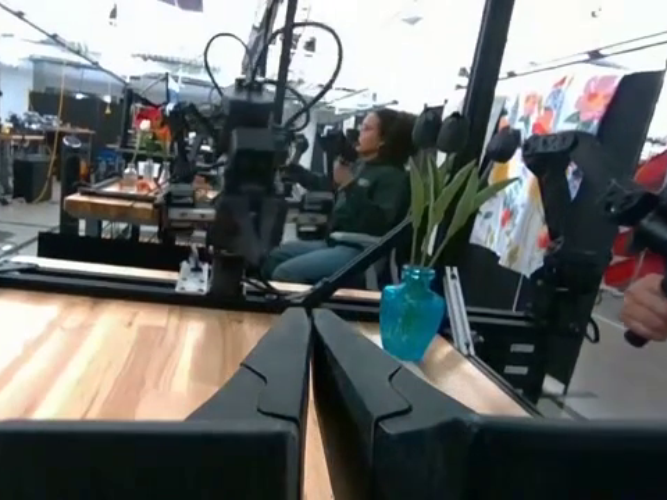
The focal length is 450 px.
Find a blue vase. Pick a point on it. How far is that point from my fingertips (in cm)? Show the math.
Where the fingertips would meet: at (312, 332), depth ≈ 11.0 cm
Blue vase: at (412, 306), depth ≈ 60.8 cm
Ahead = object depth - fingertip depth = 60.8 - 11.0 = 49.8 cm
Right of the fingertips ≈ 18.0 cm
Down from the fingertips ≈ 5.2 cm
Straight-line distance = √(ahead² + right² + down²) = √(49.8² + 18.0² + 5.2²) = 53.2 cm
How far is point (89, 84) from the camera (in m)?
4.906
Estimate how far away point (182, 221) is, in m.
0.492
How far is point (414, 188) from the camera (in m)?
0.591
